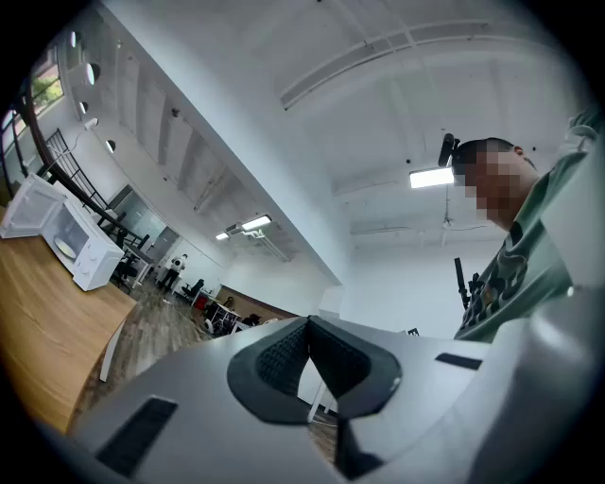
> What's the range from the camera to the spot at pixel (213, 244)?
5.67 m
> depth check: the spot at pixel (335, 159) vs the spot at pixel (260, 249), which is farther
the spot at pixel (260, 249)
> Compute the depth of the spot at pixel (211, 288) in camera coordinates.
5.41 m
